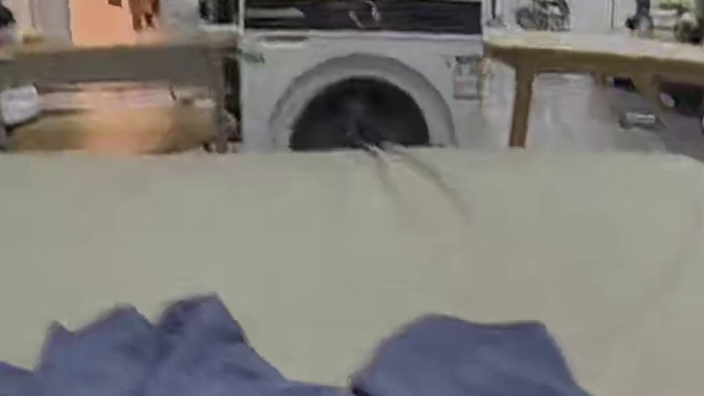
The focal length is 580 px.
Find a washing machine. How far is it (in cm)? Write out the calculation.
Pixel: (338, 71)
Edges: (240, 72), (483, 68)
Span in the image = √((483 - 240)² + (72 - 68)²) = 243 px
Physical span ≈ 58.0 cm
Distance = focal length · physical span / span in the image = 580 · 58.0 / 243 = 138.4 cm
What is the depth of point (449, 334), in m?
0.42
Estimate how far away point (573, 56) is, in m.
1.31
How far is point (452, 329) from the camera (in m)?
0.42
